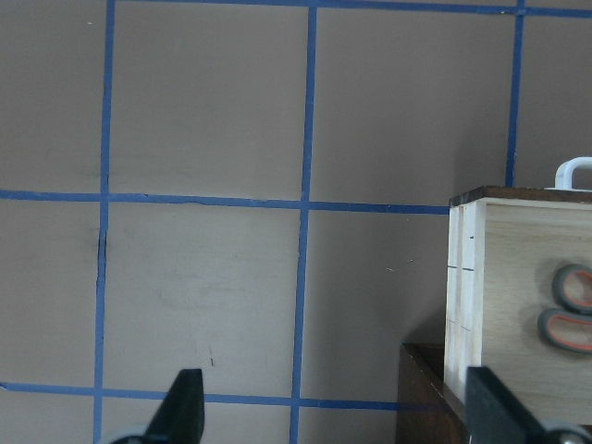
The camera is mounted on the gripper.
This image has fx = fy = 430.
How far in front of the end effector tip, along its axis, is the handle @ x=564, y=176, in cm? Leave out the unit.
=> 21.2
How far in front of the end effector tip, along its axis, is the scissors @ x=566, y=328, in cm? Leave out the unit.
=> 22.1
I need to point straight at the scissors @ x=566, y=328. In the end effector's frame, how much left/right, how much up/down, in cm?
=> 23.1 to the right and 6.2 down
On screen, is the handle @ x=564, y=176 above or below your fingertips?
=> above
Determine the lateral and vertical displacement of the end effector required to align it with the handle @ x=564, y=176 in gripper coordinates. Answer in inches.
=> 8.5 to the right and 3.0 up
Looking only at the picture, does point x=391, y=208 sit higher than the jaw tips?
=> yes
